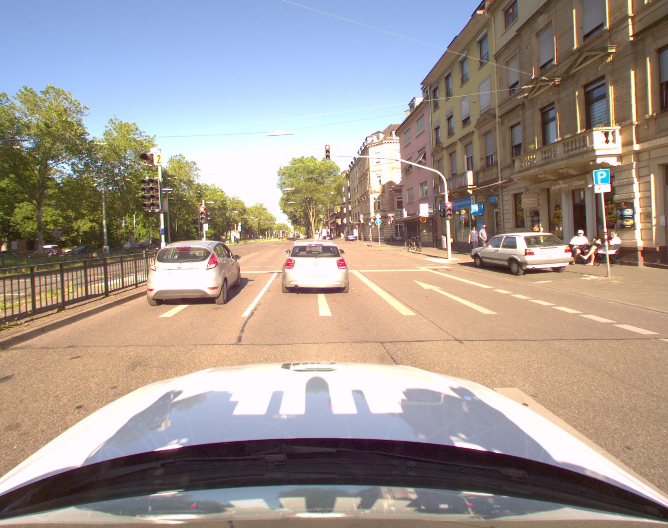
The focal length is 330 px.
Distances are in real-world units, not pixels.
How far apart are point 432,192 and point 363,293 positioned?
23.4 meters

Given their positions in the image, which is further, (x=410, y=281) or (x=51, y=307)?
(x=410, y=281)

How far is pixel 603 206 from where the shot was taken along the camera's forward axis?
14.2m

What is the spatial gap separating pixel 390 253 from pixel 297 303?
19.2 metres

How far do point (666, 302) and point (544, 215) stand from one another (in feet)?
32.9

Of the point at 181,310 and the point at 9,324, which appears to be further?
the point at 181,310

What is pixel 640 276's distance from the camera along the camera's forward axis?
10481mm

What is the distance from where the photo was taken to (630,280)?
396 inches

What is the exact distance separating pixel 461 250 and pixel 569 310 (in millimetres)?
17993

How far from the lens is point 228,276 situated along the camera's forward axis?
8.08 m

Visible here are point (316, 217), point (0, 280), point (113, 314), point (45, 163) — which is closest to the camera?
point (0, 280)

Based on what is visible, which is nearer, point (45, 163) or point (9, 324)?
point (9, 324)

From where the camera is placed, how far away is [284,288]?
28.9 ft

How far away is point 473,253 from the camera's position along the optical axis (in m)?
15.0

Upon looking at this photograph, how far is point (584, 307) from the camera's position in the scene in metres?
7.35

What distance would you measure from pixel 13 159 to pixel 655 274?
4150cm

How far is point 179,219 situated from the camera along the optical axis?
228 ft

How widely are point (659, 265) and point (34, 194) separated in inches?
2003

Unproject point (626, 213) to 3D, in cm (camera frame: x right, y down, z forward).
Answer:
(1006, -179, 1243)

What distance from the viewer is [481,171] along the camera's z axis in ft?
71.1

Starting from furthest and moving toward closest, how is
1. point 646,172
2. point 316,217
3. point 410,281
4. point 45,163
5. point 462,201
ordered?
point 316,217 → point 45,163 → point 462,201 → point 646,172 → point 410,281

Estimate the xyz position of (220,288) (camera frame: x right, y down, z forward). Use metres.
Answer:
(-2.51, 0.52, 7.12)

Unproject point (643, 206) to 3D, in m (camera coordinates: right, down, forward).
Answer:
(10.37, -1.97, 12.15)
